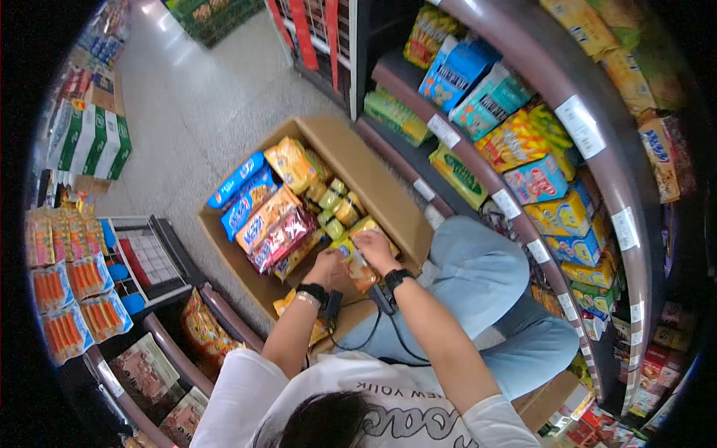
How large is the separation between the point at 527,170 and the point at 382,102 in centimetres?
47.0

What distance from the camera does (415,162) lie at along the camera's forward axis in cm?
73.3

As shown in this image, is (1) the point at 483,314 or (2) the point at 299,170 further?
(2) the point at 299,170

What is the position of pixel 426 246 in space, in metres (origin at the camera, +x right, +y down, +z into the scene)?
(0.150, 0.063, 0.650)

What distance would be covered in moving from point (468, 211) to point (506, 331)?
41.1 cm

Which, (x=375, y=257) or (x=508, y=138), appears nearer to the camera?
(x=508, y=138)

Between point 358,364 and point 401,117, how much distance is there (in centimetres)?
65.5

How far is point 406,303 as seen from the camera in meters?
0.382

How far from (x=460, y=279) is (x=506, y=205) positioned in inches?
9.16

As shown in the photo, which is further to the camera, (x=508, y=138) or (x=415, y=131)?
(x=415, y=131)

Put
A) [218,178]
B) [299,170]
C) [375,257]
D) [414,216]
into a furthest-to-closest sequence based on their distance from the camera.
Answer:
1. [218,178]
2. [414,216]
3. [299,170]
4. [375,257]

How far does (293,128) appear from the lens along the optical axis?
601mm

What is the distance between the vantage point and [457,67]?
1.096 feet

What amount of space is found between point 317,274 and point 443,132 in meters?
0.420

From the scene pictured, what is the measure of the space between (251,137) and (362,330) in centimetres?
84.3

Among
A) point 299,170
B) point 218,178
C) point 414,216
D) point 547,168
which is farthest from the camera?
point 218,178

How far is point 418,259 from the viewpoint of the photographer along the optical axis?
0.587 metres

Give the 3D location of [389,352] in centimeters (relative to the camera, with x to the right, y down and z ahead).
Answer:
(2.9, 25.8, 41.3)

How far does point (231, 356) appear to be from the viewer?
0.857 feet

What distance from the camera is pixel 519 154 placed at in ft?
1.153

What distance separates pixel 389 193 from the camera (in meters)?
0.601

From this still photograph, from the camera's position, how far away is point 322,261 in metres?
0.520

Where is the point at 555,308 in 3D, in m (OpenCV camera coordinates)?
(0.679, 0.317, 0.625)
